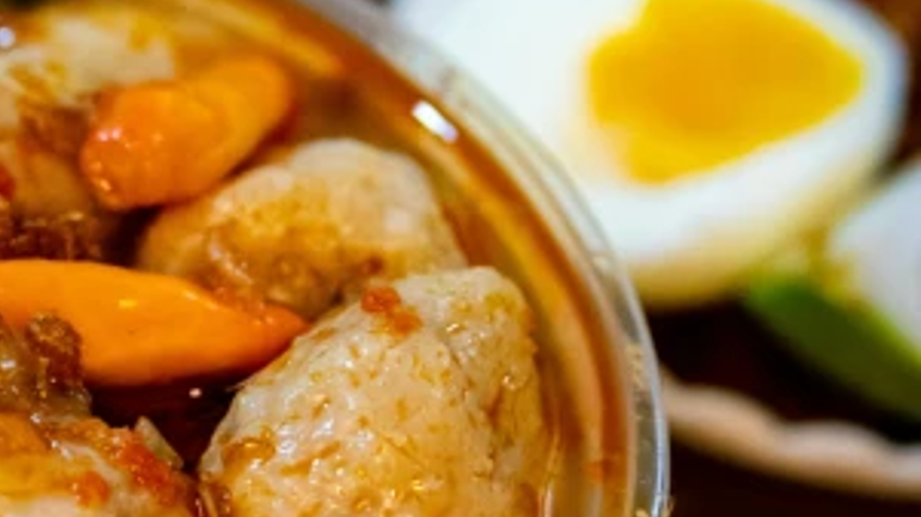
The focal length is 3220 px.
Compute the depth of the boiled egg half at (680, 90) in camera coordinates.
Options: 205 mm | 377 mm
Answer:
377 mm
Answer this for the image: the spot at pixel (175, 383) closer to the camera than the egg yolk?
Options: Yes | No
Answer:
Yes
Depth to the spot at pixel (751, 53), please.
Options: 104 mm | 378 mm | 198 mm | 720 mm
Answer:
378 mm
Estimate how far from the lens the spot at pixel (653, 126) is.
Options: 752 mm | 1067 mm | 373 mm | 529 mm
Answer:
373 mm
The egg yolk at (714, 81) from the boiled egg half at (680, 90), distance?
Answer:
4 mm
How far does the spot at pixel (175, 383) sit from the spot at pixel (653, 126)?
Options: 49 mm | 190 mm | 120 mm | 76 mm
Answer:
120 mm
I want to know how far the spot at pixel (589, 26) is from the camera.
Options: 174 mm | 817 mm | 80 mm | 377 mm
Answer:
377 mm
